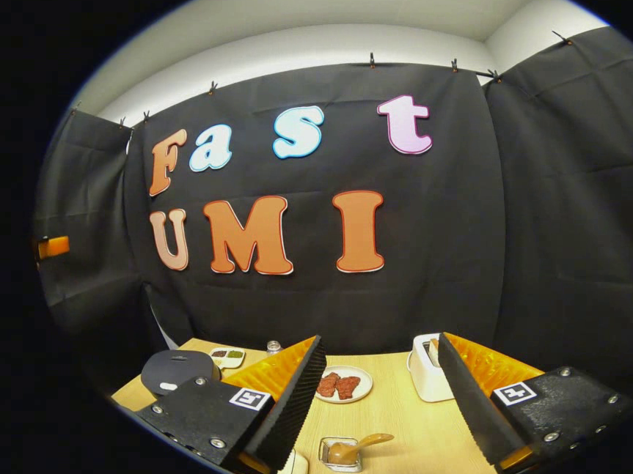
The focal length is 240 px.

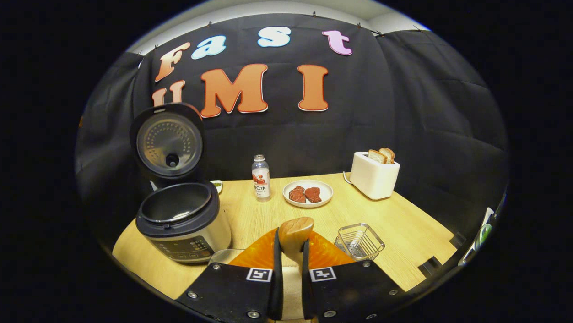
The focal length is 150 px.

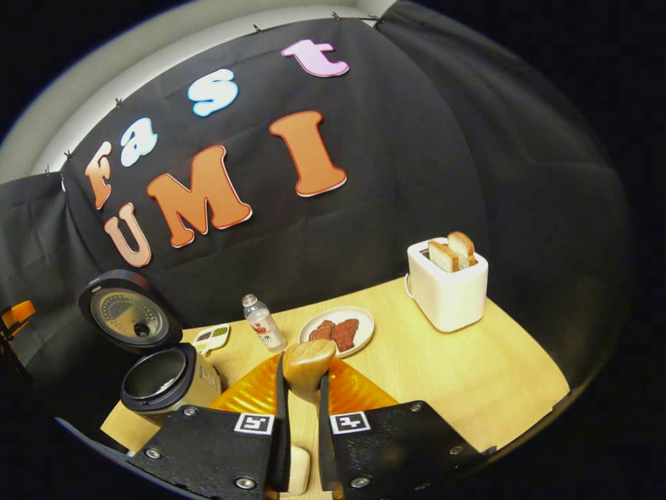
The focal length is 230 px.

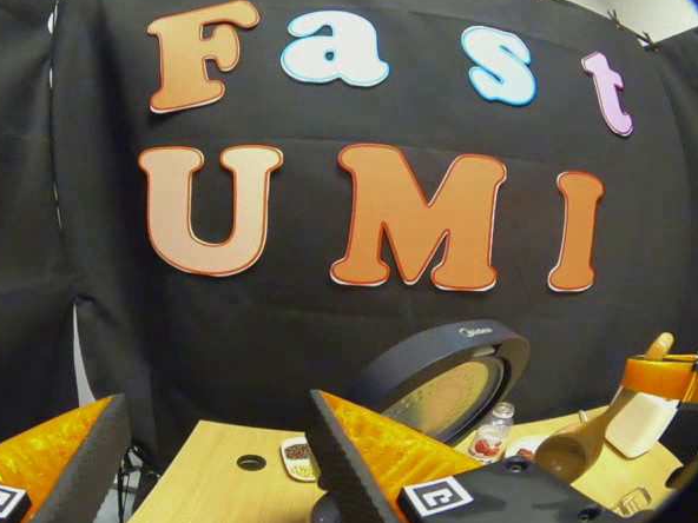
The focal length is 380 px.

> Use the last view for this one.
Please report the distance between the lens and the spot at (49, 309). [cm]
That's 66.9cm.
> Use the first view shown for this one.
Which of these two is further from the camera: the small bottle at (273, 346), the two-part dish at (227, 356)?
The more distant is the two-part dish.
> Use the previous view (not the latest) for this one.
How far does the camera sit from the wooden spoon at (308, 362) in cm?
Somewhere near 10.3cm.
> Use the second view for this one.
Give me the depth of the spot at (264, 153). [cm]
Looks like 77.3cm.
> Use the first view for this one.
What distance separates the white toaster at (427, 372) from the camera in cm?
Looks like 42.2cm.
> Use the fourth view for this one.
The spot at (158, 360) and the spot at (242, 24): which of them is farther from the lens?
The spot at (158, 360) is more distant.
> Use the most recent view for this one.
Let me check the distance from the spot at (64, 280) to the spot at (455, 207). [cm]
Close to 94.6cm.
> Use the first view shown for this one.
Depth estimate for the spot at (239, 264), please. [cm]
89.6cm.
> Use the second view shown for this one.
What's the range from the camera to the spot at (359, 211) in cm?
It's roughly 44.0cm from the lens.
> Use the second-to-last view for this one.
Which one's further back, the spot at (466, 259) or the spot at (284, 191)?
The spot at (284, 191) is more distant.
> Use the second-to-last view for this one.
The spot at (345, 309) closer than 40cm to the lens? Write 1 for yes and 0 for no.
0
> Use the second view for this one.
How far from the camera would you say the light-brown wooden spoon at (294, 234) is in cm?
It's 10.3cm away.
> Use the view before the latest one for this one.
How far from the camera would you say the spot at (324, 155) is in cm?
The camera is 63.6cm from the spot at (324, 155).
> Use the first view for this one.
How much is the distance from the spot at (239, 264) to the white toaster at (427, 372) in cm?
It comes to 77.1cm.
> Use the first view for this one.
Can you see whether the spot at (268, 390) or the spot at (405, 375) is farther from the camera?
The spot at (405, 375), I'd say.
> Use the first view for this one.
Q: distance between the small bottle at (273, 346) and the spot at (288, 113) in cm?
The distance is about 93.2cm.
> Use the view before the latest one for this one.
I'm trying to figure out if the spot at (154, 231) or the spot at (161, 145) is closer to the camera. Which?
Closer: the spot at (161, 145)
